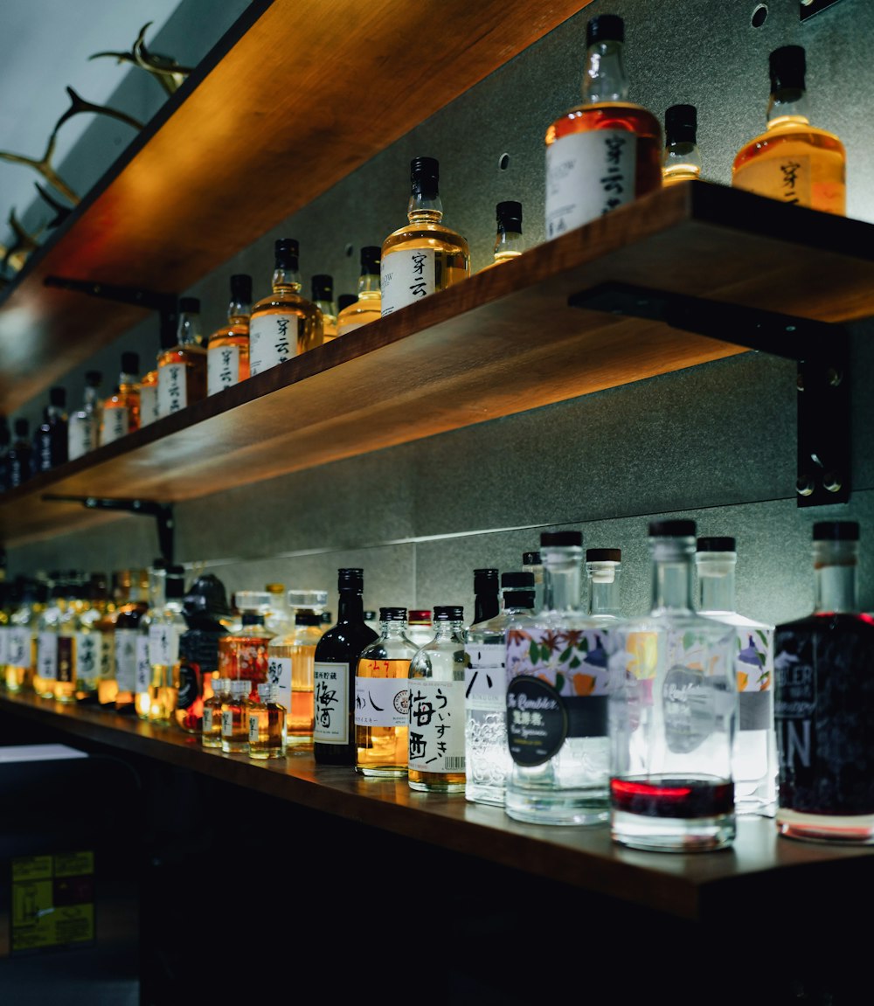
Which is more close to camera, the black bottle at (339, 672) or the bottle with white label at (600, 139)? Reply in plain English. Comparing the black bottle at (339, 672) and the bottle with white label at (600, 139), the smaller distance from the camera belongs to the bottle with white label.
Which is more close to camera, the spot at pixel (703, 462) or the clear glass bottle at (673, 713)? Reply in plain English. Comparing the spot at pixel (703, 462) and the clear glass bottle at (673, 713), the smaller distance from the camera belongs to the clear glass bottle at (673, 713).
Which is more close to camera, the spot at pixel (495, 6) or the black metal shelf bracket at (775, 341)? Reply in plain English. Comparing the spot at pixel (495, 6) and the black metal shelf bracket at (775, 341), the smaller distance from the camera belongs to the black metal shelf bracket at (775, 341).
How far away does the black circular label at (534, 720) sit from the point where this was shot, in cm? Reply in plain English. Relative to the camera, the black circular label at (534, 720) sits at a depth of 142 centimeters.
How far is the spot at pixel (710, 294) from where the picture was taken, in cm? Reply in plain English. The image puts the spot at pixel (710, 294) at a depth of 144 centimeters.
